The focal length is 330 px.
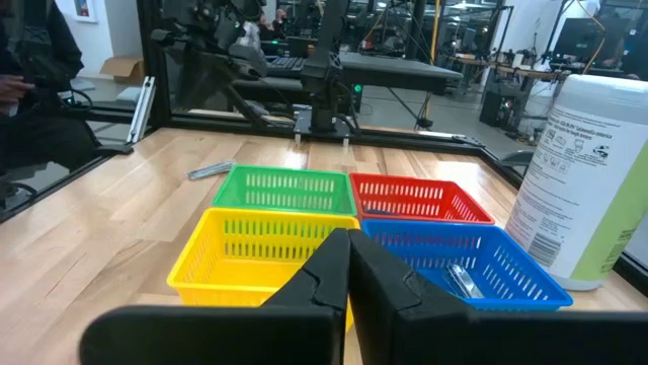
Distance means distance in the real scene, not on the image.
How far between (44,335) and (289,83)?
904mm

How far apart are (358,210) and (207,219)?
0.158 m

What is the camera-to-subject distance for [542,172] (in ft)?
1.131

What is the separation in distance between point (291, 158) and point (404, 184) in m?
0.258

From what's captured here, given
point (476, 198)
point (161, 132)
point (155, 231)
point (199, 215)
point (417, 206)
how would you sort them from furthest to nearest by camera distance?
1. point (161, 132)
2. point (476, 198)
3. point (417, 206)
4. point (199, 215)
5. point (155, 231)

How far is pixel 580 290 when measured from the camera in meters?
0.354

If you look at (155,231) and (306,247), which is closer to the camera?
(306,247)

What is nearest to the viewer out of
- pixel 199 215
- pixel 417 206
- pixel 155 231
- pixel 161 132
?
pixel 155 231

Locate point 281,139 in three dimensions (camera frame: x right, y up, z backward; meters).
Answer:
(-0.088, 0.101, -0.731)

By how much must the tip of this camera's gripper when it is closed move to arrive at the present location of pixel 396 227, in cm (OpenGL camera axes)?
(6.7, -2.5, -23.0)

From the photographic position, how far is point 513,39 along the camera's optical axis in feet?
14.719

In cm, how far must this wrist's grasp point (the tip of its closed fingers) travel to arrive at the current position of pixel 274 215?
23.0

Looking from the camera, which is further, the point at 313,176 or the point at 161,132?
the point at 161,132

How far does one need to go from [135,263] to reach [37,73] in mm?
622

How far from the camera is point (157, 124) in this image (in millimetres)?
732

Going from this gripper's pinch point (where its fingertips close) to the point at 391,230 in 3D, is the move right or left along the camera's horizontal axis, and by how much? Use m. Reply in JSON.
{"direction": "right", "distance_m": 0.062}

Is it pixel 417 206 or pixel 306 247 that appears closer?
pixel 306 247

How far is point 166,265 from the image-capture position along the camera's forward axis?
333 millimetres

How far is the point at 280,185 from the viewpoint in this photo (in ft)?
1.443

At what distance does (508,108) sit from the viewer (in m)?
4.536

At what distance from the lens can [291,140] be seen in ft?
2.417

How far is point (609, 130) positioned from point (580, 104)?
33 mm

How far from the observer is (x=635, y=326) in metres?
0.033

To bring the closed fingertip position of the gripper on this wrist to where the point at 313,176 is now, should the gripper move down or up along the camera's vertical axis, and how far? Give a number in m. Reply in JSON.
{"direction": "up", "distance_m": 0.029}

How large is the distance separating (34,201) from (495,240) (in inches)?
21.84

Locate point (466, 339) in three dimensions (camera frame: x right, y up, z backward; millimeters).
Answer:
(16, -17, -36)

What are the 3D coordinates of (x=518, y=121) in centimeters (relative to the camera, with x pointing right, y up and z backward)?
(271.5, 87.7, -447.3)
